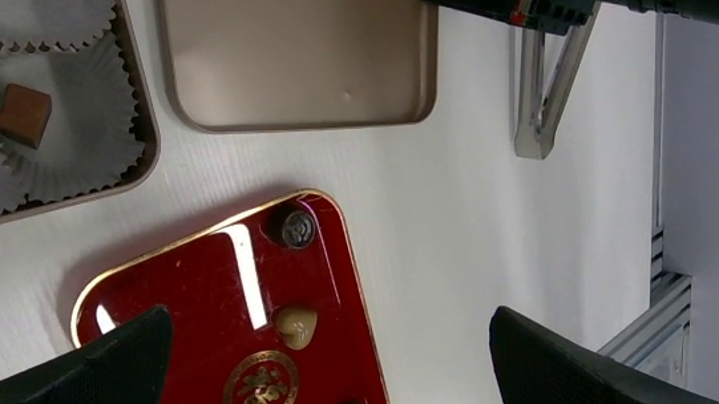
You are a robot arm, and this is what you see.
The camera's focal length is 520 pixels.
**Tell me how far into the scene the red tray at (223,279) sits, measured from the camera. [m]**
Approximately 0.311 metres

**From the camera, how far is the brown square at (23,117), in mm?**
Approximately 209 millimetres

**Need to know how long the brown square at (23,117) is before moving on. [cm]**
Approximately 2.2 centimetres

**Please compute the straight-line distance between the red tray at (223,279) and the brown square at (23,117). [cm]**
Approximately 13.7 centimetres

